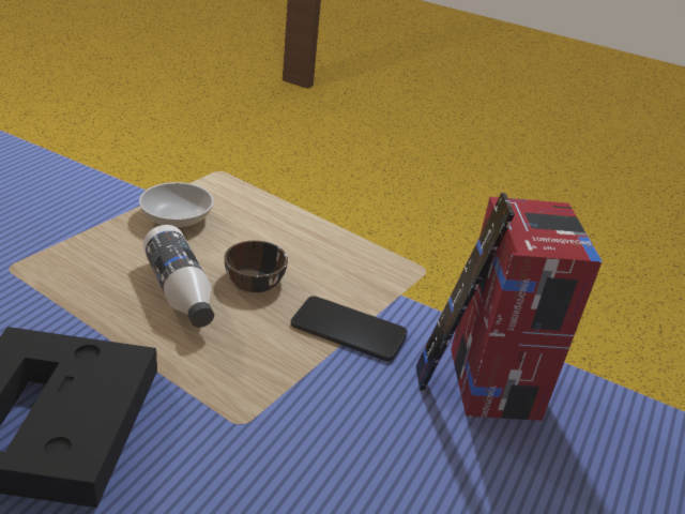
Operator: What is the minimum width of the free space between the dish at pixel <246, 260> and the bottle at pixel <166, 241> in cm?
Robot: 3.3
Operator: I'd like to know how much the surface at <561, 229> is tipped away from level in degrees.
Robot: 0
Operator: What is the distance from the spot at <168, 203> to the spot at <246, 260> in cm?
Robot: 19.7
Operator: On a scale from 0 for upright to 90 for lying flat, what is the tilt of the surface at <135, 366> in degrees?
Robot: 90
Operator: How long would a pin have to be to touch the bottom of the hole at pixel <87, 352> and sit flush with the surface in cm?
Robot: 0.5
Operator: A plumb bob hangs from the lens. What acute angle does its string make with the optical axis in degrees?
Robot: 56
